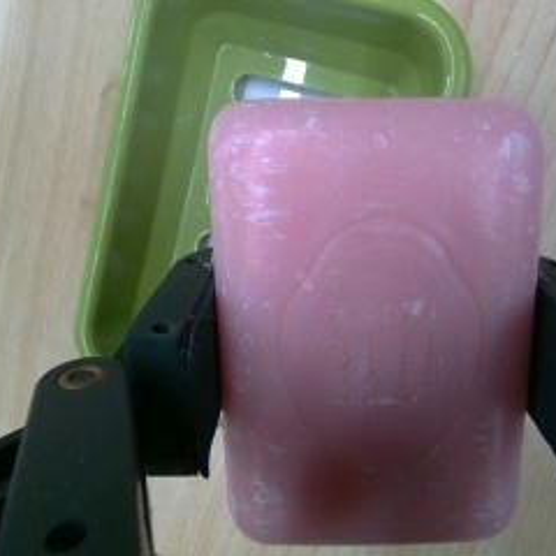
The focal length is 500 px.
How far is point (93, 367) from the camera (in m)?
0.072
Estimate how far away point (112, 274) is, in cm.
15.3
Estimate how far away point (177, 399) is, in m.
0.072
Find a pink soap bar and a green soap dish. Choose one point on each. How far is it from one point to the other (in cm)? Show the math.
Pink soap bar: pixel (374, 193), depth ≈ 7.3 cm
Green soap dish: pixel (218, 52), depth ≈ 15.4 cm
Gap in the image plane ≈ 6.9 cm
Depth gap = 15.4 - 7.3 = 8.1 cm
Straight-line distance = √(gap in the image plane² + depth gap²) = √(6.9² + 8.1²) = 10.6 cm
